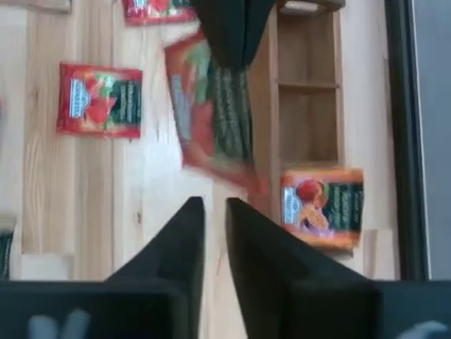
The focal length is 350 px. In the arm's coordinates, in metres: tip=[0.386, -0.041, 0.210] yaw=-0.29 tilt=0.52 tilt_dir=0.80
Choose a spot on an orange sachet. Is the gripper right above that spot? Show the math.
Orange sachet: pixel (324, 206)
Where the gripper would land: (133, 191)
Offset right in the picture ≈ 0.160 m
Offset up in the picture ≈ -0.013 m
Picture right, in the arm's axes = (cos(yaw), sin(yaw)) = (cos(-0.29), sin(-0.29)) = (0.958, -0.286)
Picture up, in the arm's axes = (-sin(yaw), cos(yaw)) = (0.286, 0.958)
Move = offset right × picture right + offset up × picture up = 0.160 × (0.958, -0.286) + (-0.013) × (0.286, 0.958) = (0.150, -0.058) m
Target = tip + move = (0.386, -0.041) + (0.150, -0.058) = (0.536, -0.099) m
Length of the move = √(0.150² + (-0.058)²) = 0.161 m
Lined up (within 0.02 m)? 0.161 ≥ 0.02, so no
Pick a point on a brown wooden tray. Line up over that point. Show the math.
Brown wooden tray: pixel (308, 95)
Where the gripper would land: (133, 191)
Offset right in the picture ≈ 0.180 m
Offset up in the picture ≈ 0.101 m
Picture right, in the arm's axes = (cos(yaw), sin(yaw)) = (cos(-0.29), sin(-0.29)) = (0.958, -0.286)
Picture up, in the arm's axes = (-sin(yaw), cos(yaw)) = (0.286, 0.958)
Move = offset right × picture right + offset up × picture up = 0.180 × (0.958, -0.286) + 0.101 × (0.286, 0.958) = (0.201, 0.045) m
Target = tip + move = (0.386, -0.041) + (0.201, 0.045) = (0.587, 0.004) m
Length of the move = √(0.201² + 0.045²) = 0.206 m
Lined up before the move (within 0.02 m)? 0.206 ≥ 0.02, so no
